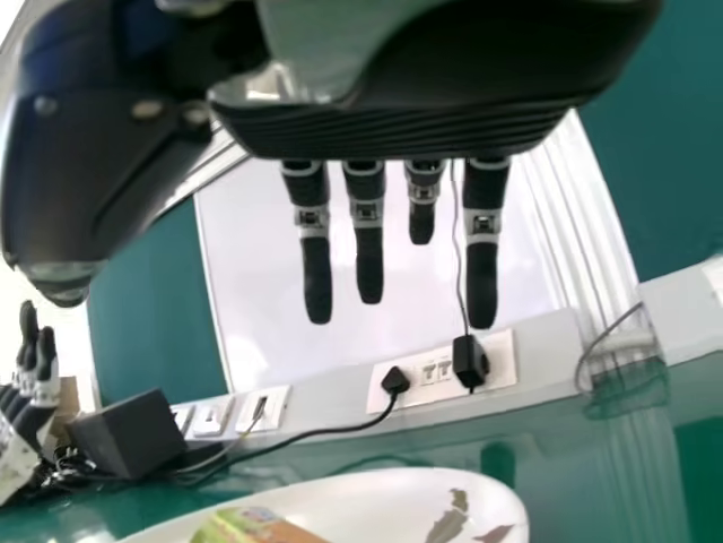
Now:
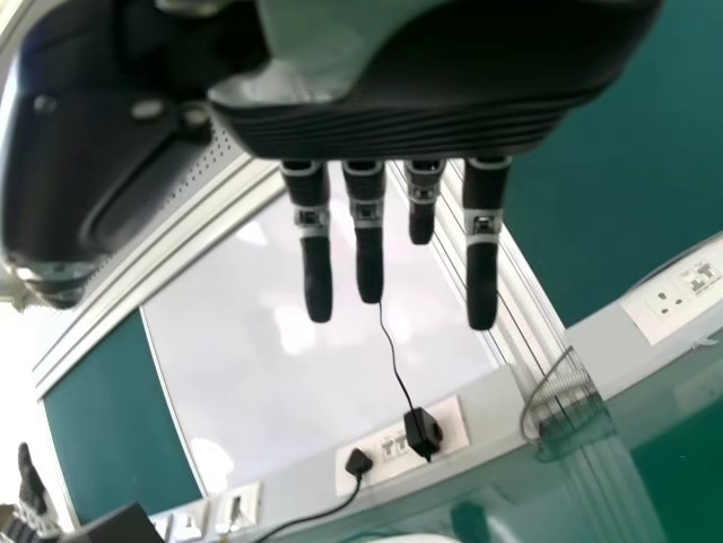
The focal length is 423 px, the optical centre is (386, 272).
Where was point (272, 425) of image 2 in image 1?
[312, 330]
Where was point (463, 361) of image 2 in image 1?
[524, 296]
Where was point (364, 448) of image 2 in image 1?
[404, 367]
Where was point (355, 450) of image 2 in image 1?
[394, 368]
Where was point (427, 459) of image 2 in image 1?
[470, 391]
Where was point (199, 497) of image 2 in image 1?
[225, 392]
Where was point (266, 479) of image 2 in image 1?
[296, 383]
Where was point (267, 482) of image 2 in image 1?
[296, 387]
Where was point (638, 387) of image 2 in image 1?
[707, 359]
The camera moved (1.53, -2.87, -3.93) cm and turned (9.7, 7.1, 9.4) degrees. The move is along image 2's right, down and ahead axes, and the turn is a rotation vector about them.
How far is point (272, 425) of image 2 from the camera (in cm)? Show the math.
In image 1: (312, 330)
Lens distortion: too large to triangulate
Estimated depth ≈ 72.6 cm
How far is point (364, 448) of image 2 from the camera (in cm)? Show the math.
In image 1: (404, 367)
Lens distortion: too large to triangulate
Estimated depth ≈ 60.2 cm
